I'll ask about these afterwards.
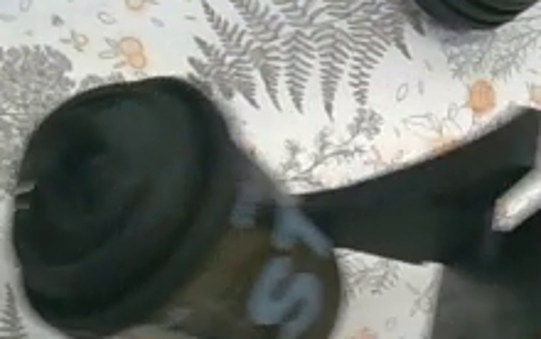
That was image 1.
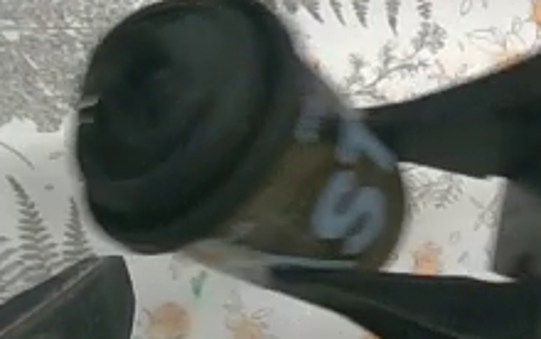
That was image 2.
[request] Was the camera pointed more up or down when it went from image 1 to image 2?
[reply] down
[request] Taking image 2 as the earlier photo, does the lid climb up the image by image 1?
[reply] no
